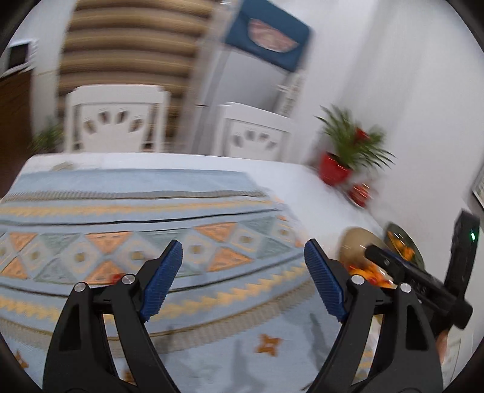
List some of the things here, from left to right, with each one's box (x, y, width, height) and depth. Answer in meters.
1. white wooden chair: [64, 84, 106, 68]; 0.457 m
2. white wooden chair: [212, 102, 82, 59]; 0.696 m
3. green potted plant: [316, 106, 78, 80]; 0.645 m
4. red flower pot: [319, 153, 33, 33]; 0.722 m
5. beige bowl: [338, 227, 48, 42]; 0.430 m
6. small red object: [348, 184, 21, 23]; 0.676 m
7. small red object: [355, 128, 14, 14]; 0.639 m

